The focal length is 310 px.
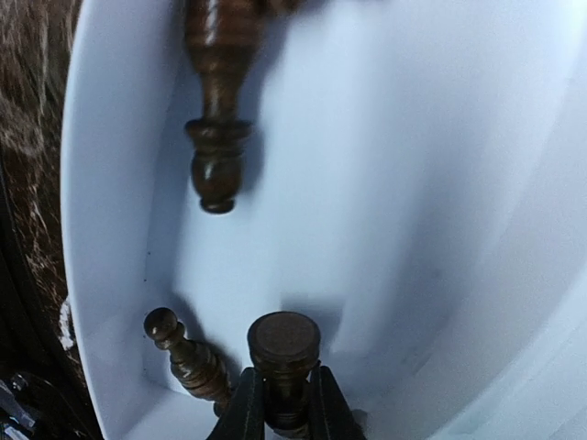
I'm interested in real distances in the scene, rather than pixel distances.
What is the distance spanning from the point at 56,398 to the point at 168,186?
0.186 metres

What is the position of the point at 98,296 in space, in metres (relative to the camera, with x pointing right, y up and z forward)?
(-0.042, -0.017, 0.062)

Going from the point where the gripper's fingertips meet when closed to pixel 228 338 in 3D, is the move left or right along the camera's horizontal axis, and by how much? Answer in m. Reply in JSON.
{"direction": "left", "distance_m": 0.019}

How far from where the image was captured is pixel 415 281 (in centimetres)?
8.5

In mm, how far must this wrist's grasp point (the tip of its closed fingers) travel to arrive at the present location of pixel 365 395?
40

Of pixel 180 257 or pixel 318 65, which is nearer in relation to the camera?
pixel 318 65

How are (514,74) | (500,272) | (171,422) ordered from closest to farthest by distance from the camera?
(514,74), (500,272), (171,422)

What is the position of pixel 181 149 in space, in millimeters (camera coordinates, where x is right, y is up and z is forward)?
(-25, 17, 72)

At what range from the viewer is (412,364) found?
10.1 cm

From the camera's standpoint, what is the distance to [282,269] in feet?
0.281

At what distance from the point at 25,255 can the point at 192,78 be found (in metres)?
0.100

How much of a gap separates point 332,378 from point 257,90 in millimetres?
77

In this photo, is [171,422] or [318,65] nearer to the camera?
[318,65]

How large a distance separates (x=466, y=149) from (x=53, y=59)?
11.6 centimetres

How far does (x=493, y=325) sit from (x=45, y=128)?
16.4cm

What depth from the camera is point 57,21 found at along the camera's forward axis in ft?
0.198

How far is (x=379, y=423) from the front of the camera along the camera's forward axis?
0.382ft

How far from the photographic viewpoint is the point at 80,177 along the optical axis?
0.143ft

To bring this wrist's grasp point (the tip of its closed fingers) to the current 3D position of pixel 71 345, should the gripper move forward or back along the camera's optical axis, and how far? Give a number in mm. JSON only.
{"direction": "forward", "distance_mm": 22}

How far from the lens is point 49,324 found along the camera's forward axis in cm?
11.1

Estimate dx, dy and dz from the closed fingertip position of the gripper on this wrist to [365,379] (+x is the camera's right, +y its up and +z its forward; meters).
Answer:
(0.030, -0.008, 0.012)

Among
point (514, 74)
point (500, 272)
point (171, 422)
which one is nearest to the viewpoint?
point (514, 74)

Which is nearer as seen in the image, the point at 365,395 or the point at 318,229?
the point at 318,229

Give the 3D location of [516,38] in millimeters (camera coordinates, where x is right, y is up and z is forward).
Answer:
(58, 46, 55)

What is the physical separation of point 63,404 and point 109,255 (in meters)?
0.178

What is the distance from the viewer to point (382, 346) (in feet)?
0.319

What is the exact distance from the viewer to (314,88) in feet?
0.215
